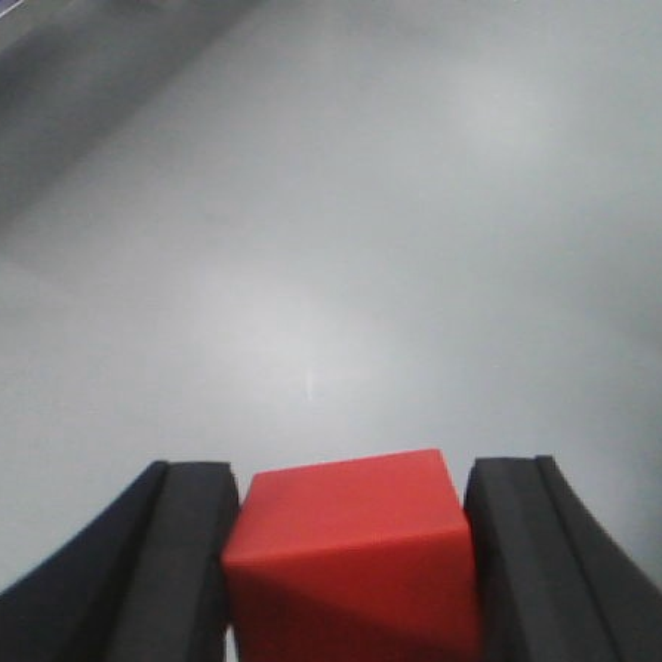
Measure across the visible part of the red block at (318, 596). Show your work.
Actual size ≈ 3.6 cm
Edge pixels: (232, 607), (474, 578)
Size in the image = √((474 - 232)² + (607 - 578)²) = 244 px
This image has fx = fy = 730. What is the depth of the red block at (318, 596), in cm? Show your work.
Distance from the camera = focal length · actual size / size in the image = 730 · 3.6 / 244 = 10.8 cm
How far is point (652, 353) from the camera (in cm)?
131.0
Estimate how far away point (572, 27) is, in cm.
187.9
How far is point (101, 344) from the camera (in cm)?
132.8
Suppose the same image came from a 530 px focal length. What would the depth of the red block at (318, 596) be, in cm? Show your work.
Distance from the camera = focal length · actual size / size in the image = 530 · 3.6 / 244 = 7.8 cm
